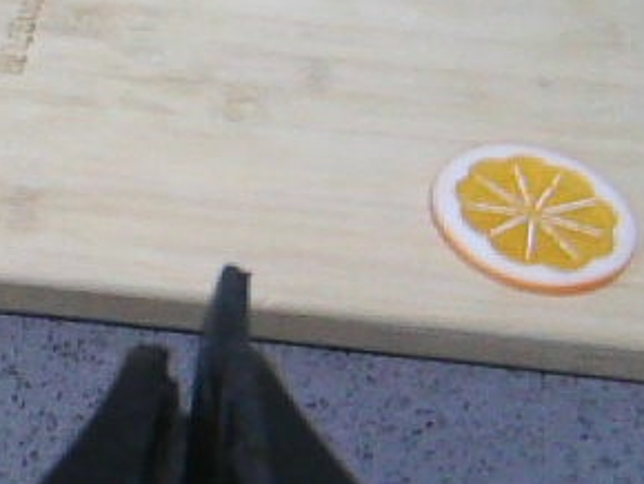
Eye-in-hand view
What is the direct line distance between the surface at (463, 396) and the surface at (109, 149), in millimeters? ~127 millimetres
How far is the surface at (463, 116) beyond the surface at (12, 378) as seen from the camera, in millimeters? ~69 millimetres
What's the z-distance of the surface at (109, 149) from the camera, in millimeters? ~331 millimetres
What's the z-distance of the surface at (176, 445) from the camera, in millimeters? ~119 millimetres
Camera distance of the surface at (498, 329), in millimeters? ~300 millimetres
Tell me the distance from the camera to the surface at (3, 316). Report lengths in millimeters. ~303 millimetres
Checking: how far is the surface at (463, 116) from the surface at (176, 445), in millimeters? ~255 millimetres
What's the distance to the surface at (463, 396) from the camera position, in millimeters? ~303 millimetres
